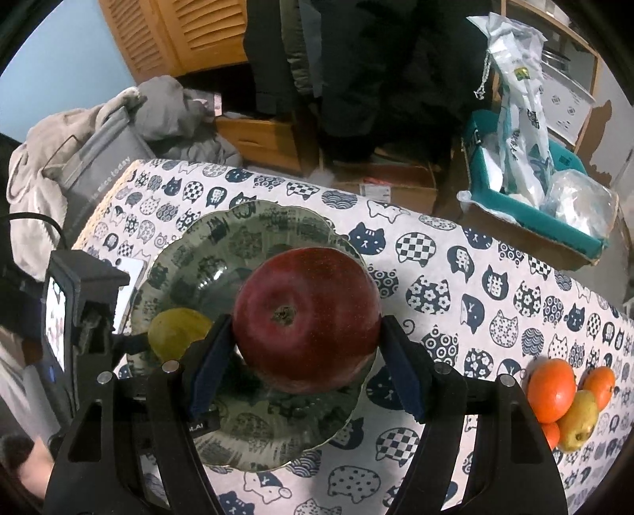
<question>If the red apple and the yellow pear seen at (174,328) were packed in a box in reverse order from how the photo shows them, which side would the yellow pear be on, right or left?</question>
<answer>right</answer>
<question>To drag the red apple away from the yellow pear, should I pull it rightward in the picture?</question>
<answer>yes</answer>
